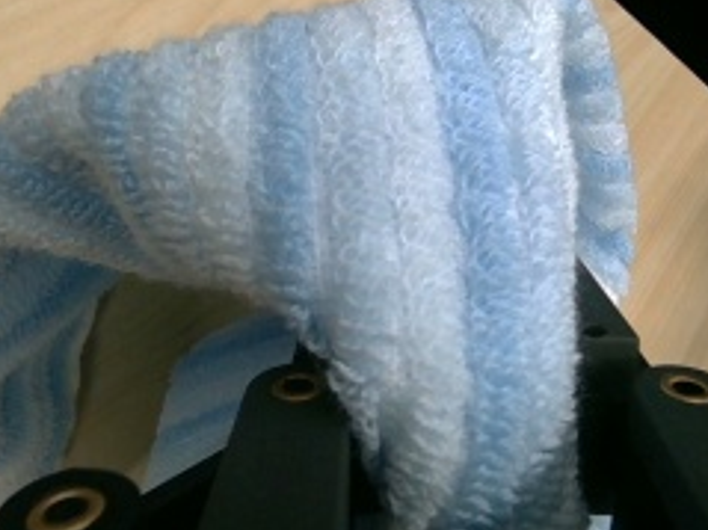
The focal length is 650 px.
Q1. Need to know if point (238,226) is further from the camera than point (119,433).
1) Yes
2) No
A1. 2)

Q2. Point (694,303) vs point (425,158): is the first one farther from the camera?
1) No
2) Yes
A2. 2)

Q3. Seen from the camera, which is farther off, the towel at pixel (392,229) or point (22,39)?
1) the towel at pixel (392,229)
2) point (22,39)
A3. 2)

Q4. camera to point (223,113) distance pls
1) 7.5 centimetres
2) 3.8 centimetres
A4. 1)

Q5. How far does point (599,253) lie from the point of view of this shot?
1) 13.3 centimetres
2) 2.5 centimetres
3) 4.3 centimetres
4) 7.6 centimetres
A5. 1)

